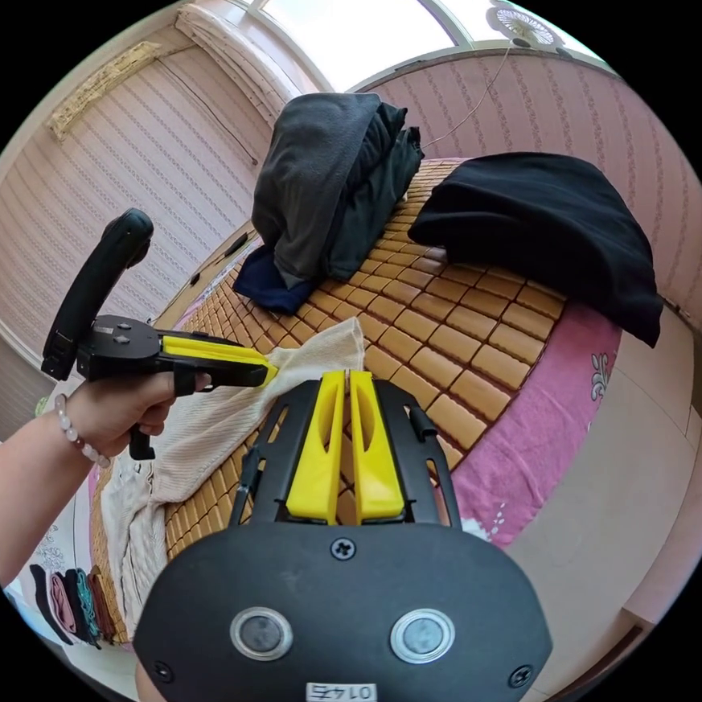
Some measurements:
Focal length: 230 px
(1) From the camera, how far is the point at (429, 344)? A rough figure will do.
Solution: 8 inches
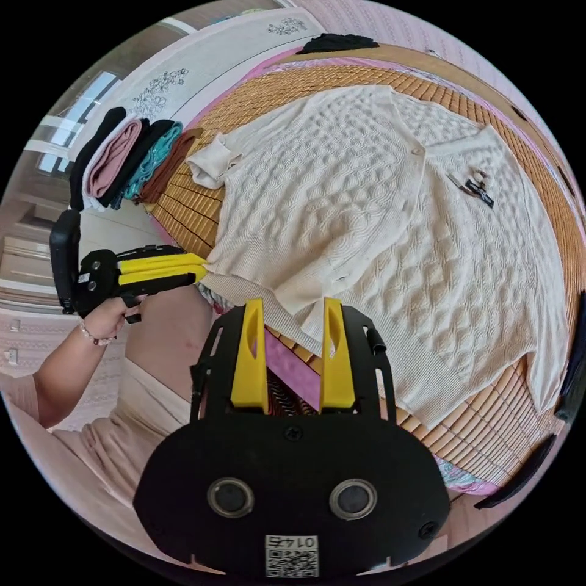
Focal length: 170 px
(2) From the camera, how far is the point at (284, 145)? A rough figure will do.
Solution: 9 inches
